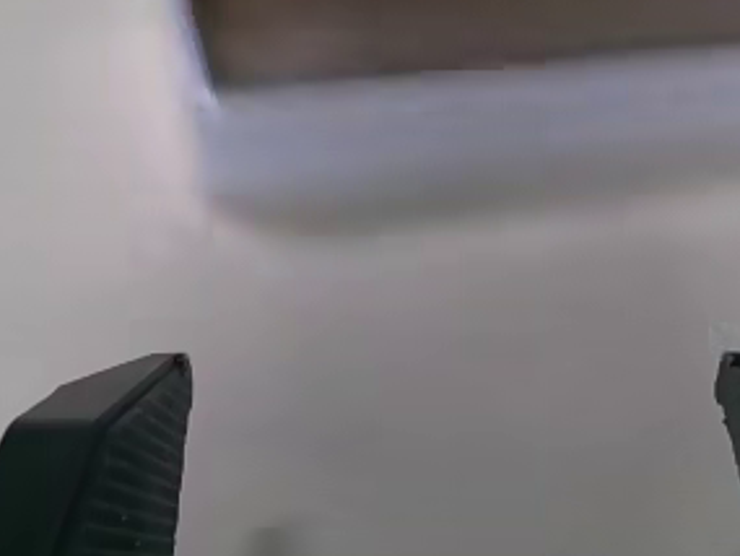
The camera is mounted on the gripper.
Input: From the viewpoint of this shot, is the point at x=281, y=544 under 0.069 metres away?
Output: no
Input: From the viewpoint of this shot, is the point at x=463, y=229 under 0.07 metres away?
Output: no
Input: From the viewpoint of this shot, is the point at x=276, y=302 under 0.33 metres away?
Output: yes
Input: From the viewpoint of this shot, is the point at x=167, y=193 under 0.2 metres away?
Output: yes
Input: Estimate, in the real 3D scene, the distance from the point at x=276, y=302 to the point at x=463, y=229.
Output: approximately 0.030 metres
Input: How far is it from the point at x=281, y=544 over to the point at x=167, y=193?
Output: approximately 0.057 metres
